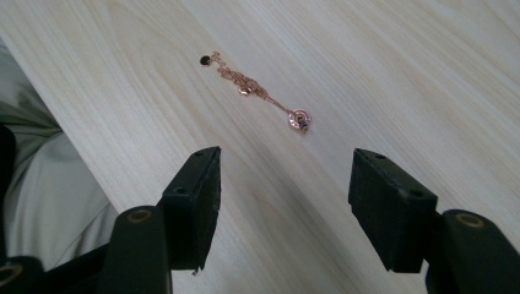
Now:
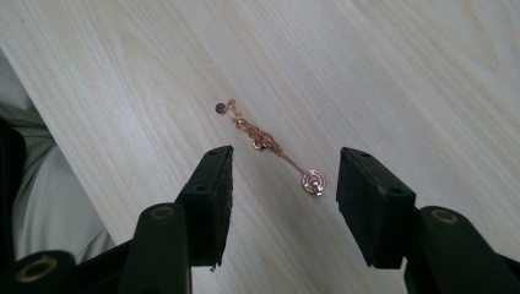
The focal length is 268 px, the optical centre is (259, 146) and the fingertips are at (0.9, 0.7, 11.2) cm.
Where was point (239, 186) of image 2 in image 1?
[229, 134]
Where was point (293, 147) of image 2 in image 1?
[278, 89]
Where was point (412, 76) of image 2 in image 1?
[384, 18]
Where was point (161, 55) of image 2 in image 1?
[146, 18]
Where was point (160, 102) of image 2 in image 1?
[147, 60]
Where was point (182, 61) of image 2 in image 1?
[166, 22]
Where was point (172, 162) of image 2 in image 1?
[161, 114]
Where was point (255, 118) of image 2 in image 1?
[239, 66]
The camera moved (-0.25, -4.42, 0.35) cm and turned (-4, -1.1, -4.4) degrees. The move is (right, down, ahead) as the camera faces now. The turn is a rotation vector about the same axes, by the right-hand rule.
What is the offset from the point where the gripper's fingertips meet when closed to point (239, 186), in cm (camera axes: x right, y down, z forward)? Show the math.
Match in image 1: (229, 134)
Lens distortion: small
With the camera's turn undone = (229, 134) rotated by (4, 1.1, 4.4) degrees = (236, 113)
Shift in y = 113 - 186 = -73 px
Pixels from centre = 113 - 146 = -33 px
Depth = (focal length * move down - pixels from centre * move ahead) / shift = (268 * (-4.42) - (-33) * 0.35) / (-73) = (-1184.56 - (-11.55)) / (-73) = -1173.01 / (-73) = 16.1 cm
Right of the camera = (x - centre x) * depth / focal length = (239 - 259) * 16.1 / 268 = -1.2 cm
Down from the camera = (y - centre y) * depth / focal length = (186 - 146) * 16.1 / 268 = 2.4 cm
From the fingertips = (right, down, depth) - fingertips = (-1.2, 2.4, 16.1) - (0.9, 0.7, 11.2) = (-2.1, 1.7, 4.9) cm
Would the fingertips close on that exact spot? no
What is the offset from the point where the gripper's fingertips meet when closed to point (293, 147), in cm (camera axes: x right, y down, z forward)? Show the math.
Match in image 1: (278, 89)
Lens distortion: small
With the camera's turn undone = (278, 89) rotated by (4, 1.1, 4.4) degrees = (289, 71)
Shift in y = 71 - 147 = -76 px
Pixels from centre = 71 - 146 = -75 px
Depth = (focal length * move down - pixels from centre * move ahead) / shift = (268 * (-4.42) - (-75) * 0.35) / (-76) = (-1184.56 - (-26.25)) / (-76) = -1158.31 / (-76) = 15.2 cm
Right of the camera = (x - centre x) * depth / focal length = (293 - 259) * 15.2 / 268 = 1.9 cm
Down from the camera = (y - centre y) * depth / focal length = (147 - 146) * 15.2 / 268 = 0.1 cm
From the fingertips = (right, down, depth) - fingertips = (1.9, 0.1, 15.2) - (0.9, 0.7, 11.2) = (1.0, -0.6, 4.0) cm
Would the fingertips close on that exact spot? no
